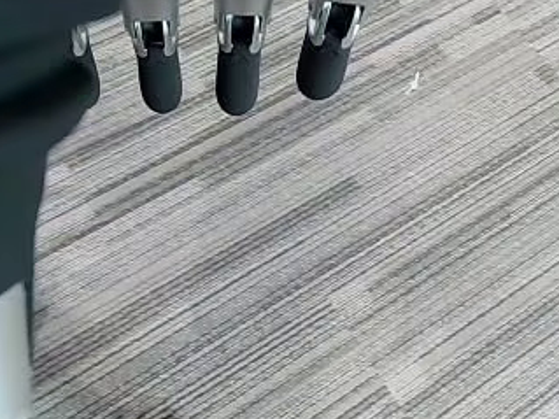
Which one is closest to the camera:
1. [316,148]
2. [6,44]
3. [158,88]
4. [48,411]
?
[6,44]

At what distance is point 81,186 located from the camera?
587 millimetres

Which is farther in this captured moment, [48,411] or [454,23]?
[454,23]

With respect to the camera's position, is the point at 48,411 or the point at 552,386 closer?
the point at 48,411

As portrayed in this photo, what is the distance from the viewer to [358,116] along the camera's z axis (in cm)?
70.6

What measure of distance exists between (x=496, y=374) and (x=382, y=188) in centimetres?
24.9

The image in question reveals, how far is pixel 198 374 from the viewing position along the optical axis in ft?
1.87

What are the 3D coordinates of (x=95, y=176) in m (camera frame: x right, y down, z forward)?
(-0.206, -0.038, 0.595)

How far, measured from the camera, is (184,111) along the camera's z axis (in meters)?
0.65

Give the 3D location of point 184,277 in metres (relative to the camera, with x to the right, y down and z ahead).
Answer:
(-0.104, 0.074, 0.592)

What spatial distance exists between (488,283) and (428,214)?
0.346ft

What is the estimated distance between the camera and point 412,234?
0.69m

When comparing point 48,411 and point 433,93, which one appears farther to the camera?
point 433,93

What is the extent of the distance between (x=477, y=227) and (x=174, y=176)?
0.37 metres

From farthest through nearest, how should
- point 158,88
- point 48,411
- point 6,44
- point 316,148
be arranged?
point 316,148 → point 48,411 → point 158,88 → point 6,44

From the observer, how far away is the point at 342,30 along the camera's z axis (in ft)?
0.56

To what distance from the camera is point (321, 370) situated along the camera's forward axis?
0.61m

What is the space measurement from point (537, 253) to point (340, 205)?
0.26m

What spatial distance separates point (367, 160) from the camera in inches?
27.27

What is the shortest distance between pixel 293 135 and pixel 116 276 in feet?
0.88

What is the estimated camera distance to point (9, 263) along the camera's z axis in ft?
0.20

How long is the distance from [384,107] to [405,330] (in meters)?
0.27

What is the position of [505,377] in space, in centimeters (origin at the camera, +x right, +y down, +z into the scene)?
(25.5, 19.4, 67.9)
